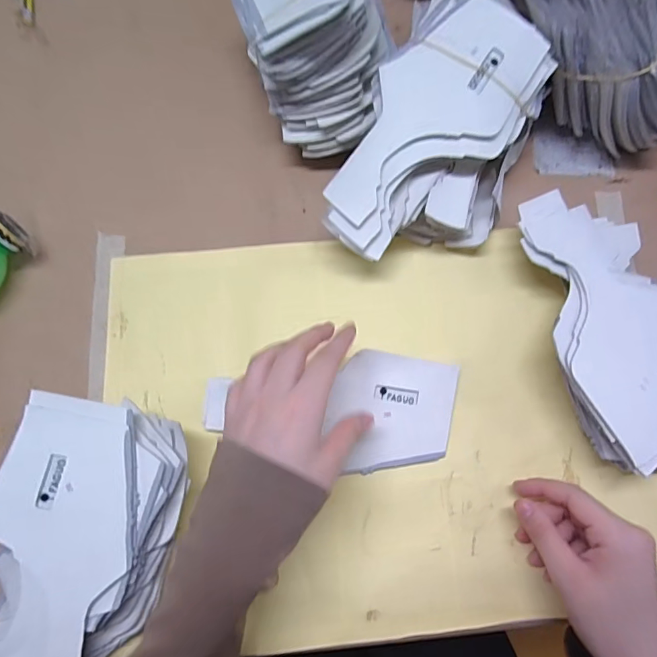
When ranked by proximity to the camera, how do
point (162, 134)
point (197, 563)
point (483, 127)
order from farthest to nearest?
point (162, 134)
point (483, 127)
point (197, 563)

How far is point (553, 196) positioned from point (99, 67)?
42.9cm

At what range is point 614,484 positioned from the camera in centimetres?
31.0

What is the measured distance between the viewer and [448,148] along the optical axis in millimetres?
343

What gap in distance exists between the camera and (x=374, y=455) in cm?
32.9

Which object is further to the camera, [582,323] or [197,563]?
[582,323]

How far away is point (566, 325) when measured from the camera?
31.0 centimetres

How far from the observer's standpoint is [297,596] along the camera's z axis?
30.5 cm

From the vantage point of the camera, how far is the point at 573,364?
29.4 cm

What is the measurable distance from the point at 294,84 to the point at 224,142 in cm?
8.7

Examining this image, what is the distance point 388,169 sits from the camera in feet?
1.13

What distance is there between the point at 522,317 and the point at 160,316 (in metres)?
0.30

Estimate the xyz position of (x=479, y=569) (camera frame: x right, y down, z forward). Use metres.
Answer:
(0.112, 0.180, 0.301)

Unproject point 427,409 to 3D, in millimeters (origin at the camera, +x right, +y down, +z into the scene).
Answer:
(79, 65, 336)

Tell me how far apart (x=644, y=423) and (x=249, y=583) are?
27.7cm

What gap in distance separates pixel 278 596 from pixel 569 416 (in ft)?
0.86

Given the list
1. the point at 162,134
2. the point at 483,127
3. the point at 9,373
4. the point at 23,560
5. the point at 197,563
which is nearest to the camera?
the point at 197,563

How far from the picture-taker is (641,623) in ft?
0.76

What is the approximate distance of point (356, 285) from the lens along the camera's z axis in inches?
15.08

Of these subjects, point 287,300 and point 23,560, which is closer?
point 23,560

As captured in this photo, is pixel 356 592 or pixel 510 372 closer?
pixel 356 592

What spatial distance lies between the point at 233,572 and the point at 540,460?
9.41 inches

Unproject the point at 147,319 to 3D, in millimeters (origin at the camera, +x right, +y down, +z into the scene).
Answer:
(-149, -5, 389)
